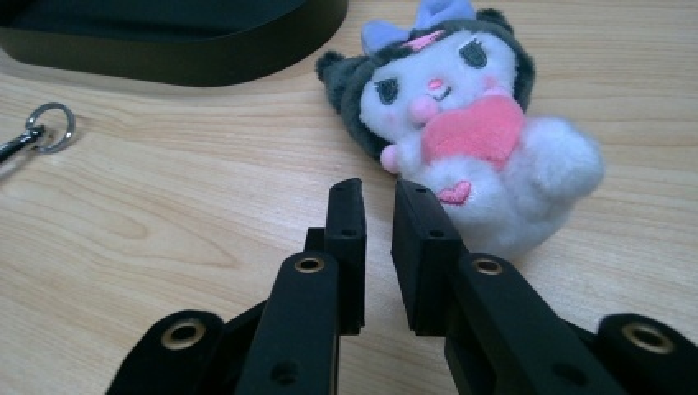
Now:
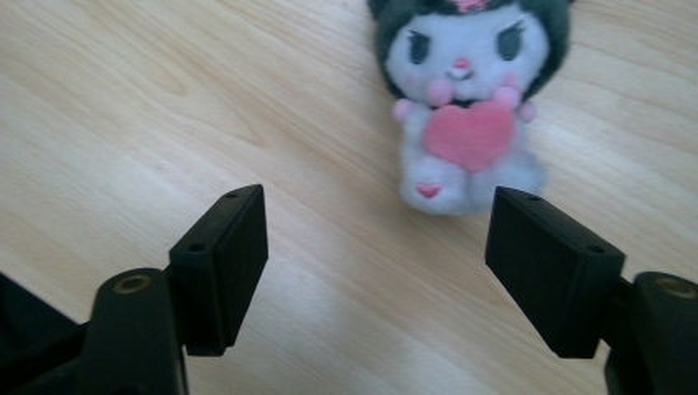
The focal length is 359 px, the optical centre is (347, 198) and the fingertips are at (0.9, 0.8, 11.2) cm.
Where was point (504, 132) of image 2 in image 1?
[514, 110]
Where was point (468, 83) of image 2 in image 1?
[450, 98]
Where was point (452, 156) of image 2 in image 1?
[466, 148]
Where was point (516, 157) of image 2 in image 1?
[544, 122]
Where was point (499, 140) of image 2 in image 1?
[513, 117]
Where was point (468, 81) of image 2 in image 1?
[449, 96]
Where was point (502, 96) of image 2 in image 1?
[492, 93]
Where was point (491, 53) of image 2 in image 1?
[460, 64]
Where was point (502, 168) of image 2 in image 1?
[535, 137]
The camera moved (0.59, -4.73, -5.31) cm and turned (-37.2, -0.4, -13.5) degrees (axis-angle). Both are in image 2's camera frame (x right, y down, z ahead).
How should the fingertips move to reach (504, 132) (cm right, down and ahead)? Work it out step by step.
In image 1: (514, 110)
Lens distortion: small
With the camera's turn undone = (514, 110) rotated by (37.2, 0.4, 13.5) degrees = (655, -163)
Disparity in y = -163 - 132 = -295 px
Pixels from centre = -163 - 198 = -361 px
Depth = (focal length * move down - pixels from centre * move ahead) / disparity = (359 * (-4.73) - (-361) * (-5.31)) / (-295) = (-1698.07 - 1916.91) / (-295) = -3614.98 / (-295) = 12.3 cm
Right of the camera = (x - centre x) * depth / focal length = (504 - 347) * 12.3 / 359 = 5.4 cm
Down from the camera = (y - centre y) * depth / focal length = (132 - 198) * 12.3 / 359 = -2.3 cm
Offset = (right, down, depth) - fingertips = (5.4, -2.3, 12.3) - (0.9, 0.8, 11.2) = (4.5, -3.1, 1.1) cm
Would the fingertips close on that exact spot? no
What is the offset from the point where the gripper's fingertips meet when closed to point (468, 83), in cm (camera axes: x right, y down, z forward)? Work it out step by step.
In image 1: (450, 98)
Lens distortion: small
With the camera's turn undone = (450, 98) rotated by (37.2, 0.4, 13.5) degrees = (579, -216)
Disparity in y = -216 - 83 = -299 px
Pixels from centre = -216 - 198 = -414 px
Depth = (focal length * move down - pixels from centre * move ahead) / disparity = (359 * (-4.73) - (-414) * (-5.31)) / (-299) = (-1698.07 - 2198.34) / (-299) = -3896.41 / (-299) = 13.0 cm
Right of the camera = (x - centre x) * depth / focal length = (468 - 347) * 13.0 / 359 = 4.4 cm
Down from the camera = (y - centre y) * depth / focal length = (83 - 198) * 13.0 / 359 = -4.2 cm
Offset = (right, down, depth) - fingertips = (4.4, -4.2, 13.0) - (0.9, 0.8, 11.2) = (3.5, -5.0, 1.8) cm
Would the fingertips close on that exact spot? no
